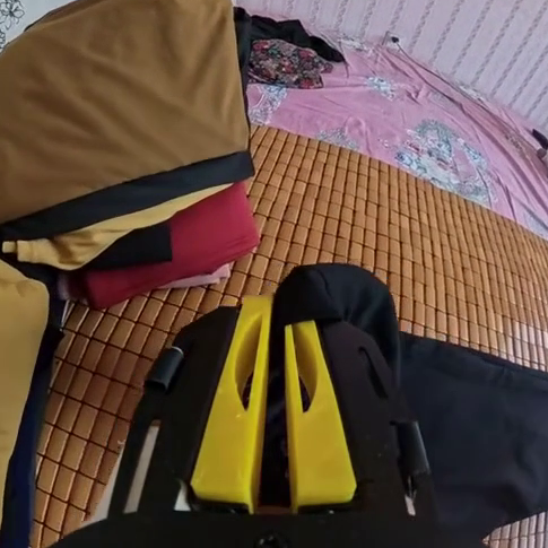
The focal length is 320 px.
- the spot at pixel column 450, row 79 observed depth: 1494 millimeters
- the spot at pixel column 358, row 94 z-depth: 1054 millimeters
- closer to camera (the spot at pixel column 411, row 142 vs the spot at pixel column 83, row 473): the spot at pixel column 83, row 473
- greater camera distance (the spot at pixel column 497, row 109, the spot at pixel column 309, row 192): the spot at pixel column 497, row 109
- the spot at pixel column 261, row 215 depth value: 620 millimeters
- direct distance the spot at pixel column 450, row 79–the spot at pixel column 309, row 192: 1572 millimeters
- real distance the spot at pixel column 358, row 94 to the spot at pixel column 497, row 109: 1085 millimeters
